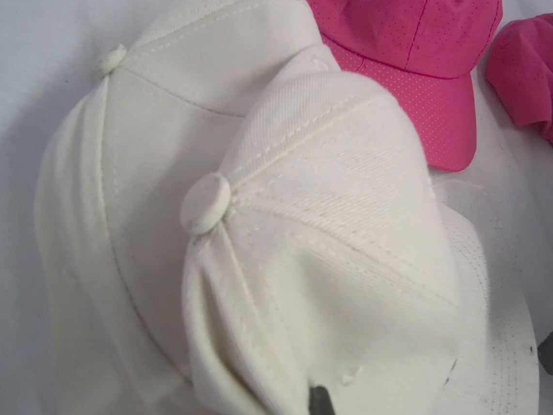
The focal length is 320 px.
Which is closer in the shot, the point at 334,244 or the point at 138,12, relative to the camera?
the point at 334,244

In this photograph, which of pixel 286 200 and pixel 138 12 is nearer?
pixel 286 200

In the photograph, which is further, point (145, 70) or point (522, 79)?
point (522, 79)

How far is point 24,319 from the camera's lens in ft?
0.525

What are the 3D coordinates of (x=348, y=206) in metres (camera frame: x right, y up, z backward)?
(0.021, 0.000, -0.090)

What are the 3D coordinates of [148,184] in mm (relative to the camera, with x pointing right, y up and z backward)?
(-45, 7, -122)

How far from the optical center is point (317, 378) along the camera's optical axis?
0.084 meters

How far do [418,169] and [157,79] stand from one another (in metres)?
0.108

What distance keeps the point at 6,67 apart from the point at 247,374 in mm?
228

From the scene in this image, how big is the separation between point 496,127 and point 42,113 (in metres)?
0.343

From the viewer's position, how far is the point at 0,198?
0.178 meters

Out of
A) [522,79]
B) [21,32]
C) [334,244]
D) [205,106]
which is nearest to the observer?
[334,244]

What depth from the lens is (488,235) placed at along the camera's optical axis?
0.772 feet

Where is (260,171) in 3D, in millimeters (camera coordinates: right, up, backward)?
(-4, 9, -89)

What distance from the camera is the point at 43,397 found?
5.93 inches

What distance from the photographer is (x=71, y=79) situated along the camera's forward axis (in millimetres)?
211

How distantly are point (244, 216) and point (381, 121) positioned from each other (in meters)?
0.061

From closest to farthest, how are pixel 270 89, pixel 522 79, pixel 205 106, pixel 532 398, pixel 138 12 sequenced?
pixel 270 89
pixel 205 106
pixel 532 398
pixel 138 12
pixel 522 79

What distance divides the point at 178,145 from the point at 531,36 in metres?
0.341

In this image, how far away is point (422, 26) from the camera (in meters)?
0.230

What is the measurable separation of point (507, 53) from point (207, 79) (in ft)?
0.964

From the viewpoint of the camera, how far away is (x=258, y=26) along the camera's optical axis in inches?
5.51

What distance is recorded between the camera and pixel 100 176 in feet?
0.401
